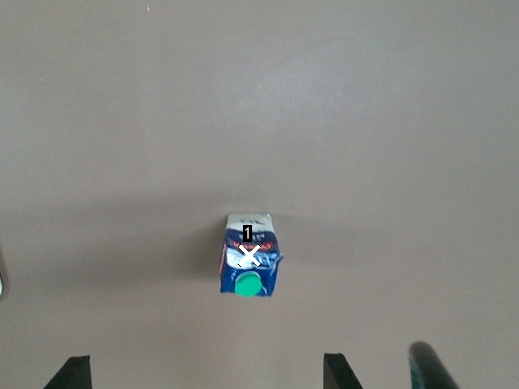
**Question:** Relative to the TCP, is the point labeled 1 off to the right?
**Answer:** Yes

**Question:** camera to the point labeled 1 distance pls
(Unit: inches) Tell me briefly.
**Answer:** The camera is 19.3 in from the point labeled 1.

